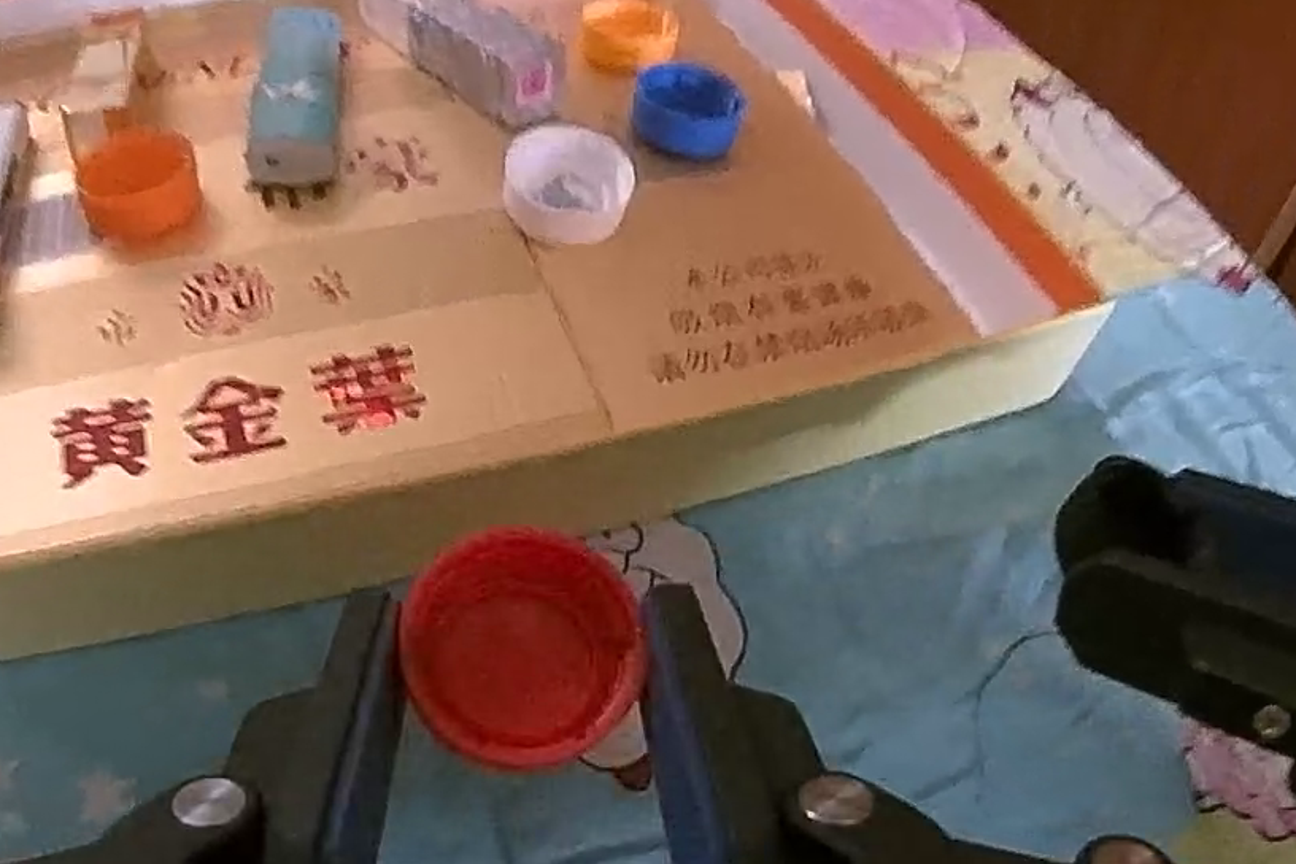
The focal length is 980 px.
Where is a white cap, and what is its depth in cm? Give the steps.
Location: (569, 185)
Edge pixels: (502, 184), (636, 184)
Apparent size = 636 - 502 = 134 px
Physical size ≈ 3.3 cm
Distance from the camera = focal length · physical size / apparent size = 980 · 3.3 / 134 = 24.1 cm
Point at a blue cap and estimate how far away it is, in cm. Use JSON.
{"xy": [690, 107], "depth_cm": 26.6}
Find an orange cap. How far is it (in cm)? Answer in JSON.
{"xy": [135, 185], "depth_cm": 22.2}
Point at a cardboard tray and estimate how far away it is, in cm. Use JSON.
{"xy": [375, 542], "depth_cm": 15.6}
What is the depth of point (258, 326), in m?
0.205
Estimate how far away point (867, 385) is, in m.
0.174
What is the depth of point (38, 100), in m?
0.259
